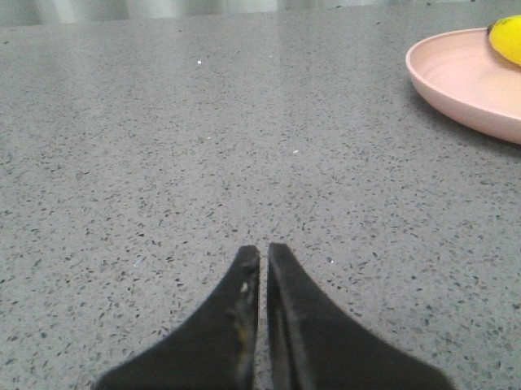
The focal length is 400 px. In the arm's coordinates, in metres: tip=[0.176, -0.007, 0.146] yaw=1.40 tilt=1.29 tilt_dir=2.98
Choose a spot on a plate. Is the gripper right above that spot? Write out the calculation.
Plate: at (461, 77)
Where the gripper would land: (259, 366)
Gap right in the image ≈ 0.169 m
Gap up in the image ≈ 0.245 m
Image right, in the arm's axes = (cos(yaw), sin(yaw)) = (cos(1.40), sin(1.40)) = (0.170, 0.985)
Image up, in the arm's axes = (-sin(yaw), cos(yaw)) = (-0.985, 0.170)
Move = gap right * image right + gap up * image up = 0.169 * (0.170, 0.985) + 0.245 * (-0.985, 0.170) = (-0.213, 0.208) m
New position = tip + move = (0.176, -0.007) + (-0.213, 0.208) = (-0.037, 0.201) m
Length of the move = sqrt((-0.213)^2 + 0.208^2) = 0.298 m
Lined up (within 0.02 m)? 0.298 >= 0.02, so no
